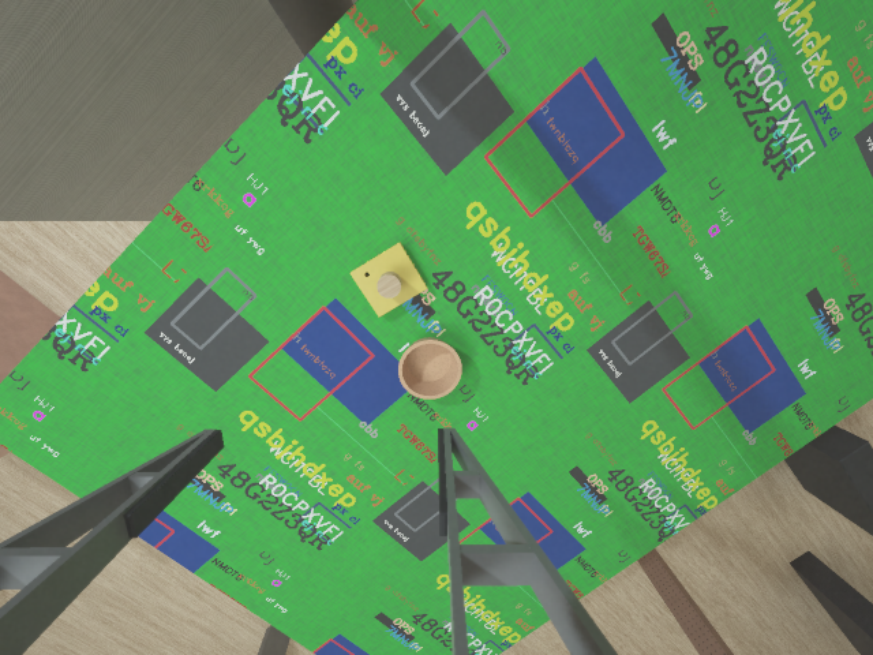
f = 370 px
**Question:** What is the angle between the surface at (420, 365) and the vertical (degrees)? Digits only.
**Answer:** 90

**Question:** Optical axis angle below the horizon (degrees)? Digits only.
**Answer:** 74

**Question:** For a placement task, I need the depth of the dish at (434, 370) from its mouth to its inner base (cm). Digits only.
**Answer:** 2.7

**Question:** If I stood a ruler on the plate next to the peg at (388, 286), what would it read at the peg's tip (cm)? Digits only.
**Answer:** 2.5

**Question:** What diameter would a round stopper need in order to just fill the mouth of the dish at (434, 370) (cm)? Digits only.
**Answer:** 6.2

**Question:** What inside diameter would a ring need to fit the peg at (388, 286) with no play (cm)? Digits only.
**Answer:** 2.4

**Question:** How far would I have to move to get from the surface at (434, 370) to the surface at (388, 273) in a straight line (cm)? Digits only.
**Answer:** 13.2

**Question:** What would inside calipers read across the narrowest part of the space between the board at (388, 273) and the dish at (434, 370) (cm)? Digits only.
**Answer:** 4.4

